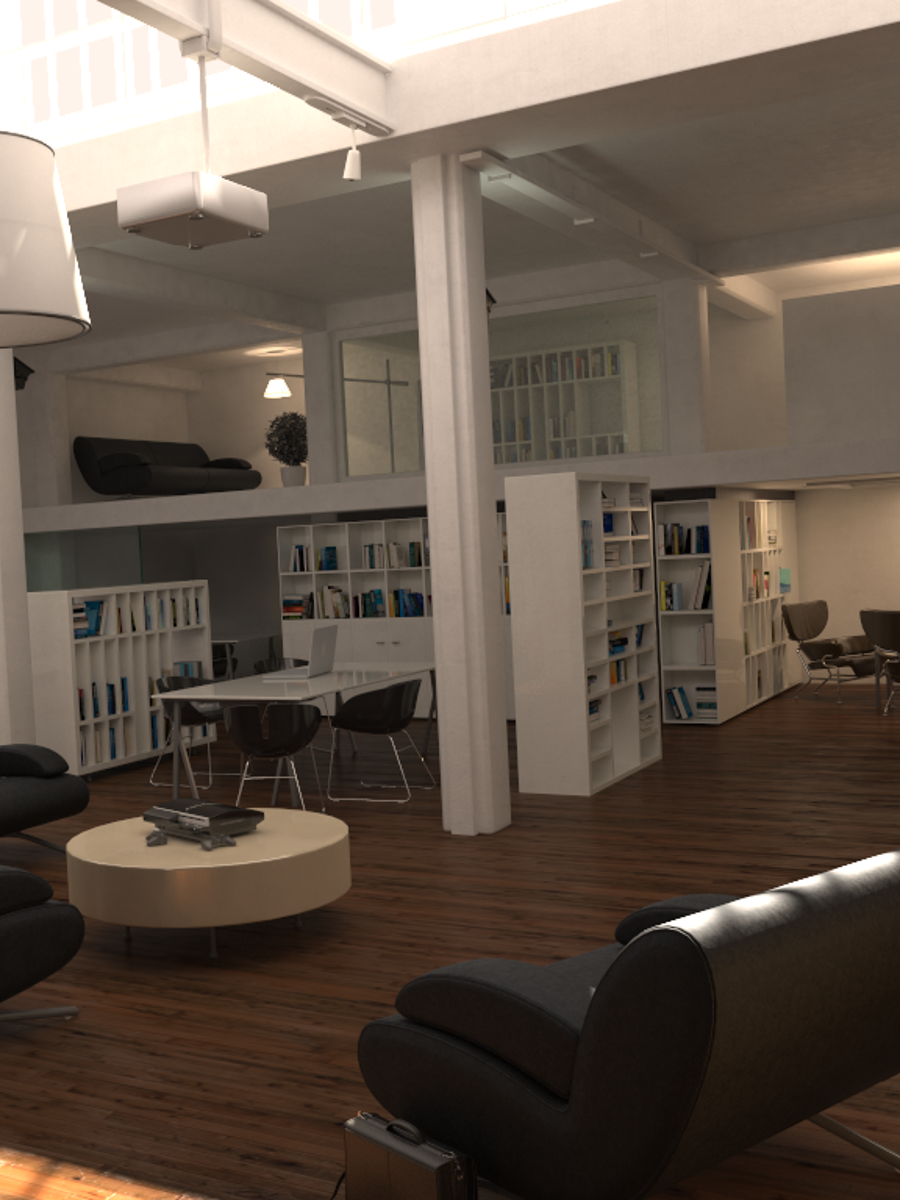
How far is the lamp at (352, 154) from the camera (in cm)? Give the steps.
Edges: (352, 127), (352, 181)
Physical size ≈ 36.2 cm
Apparent size = 181 − 127 = 54 px
Focal length ≈ 1390 px
Distance = focal length × physical size ÷ apparent size = 1390 × 36.2 ÷ 54 = 931.8 cm
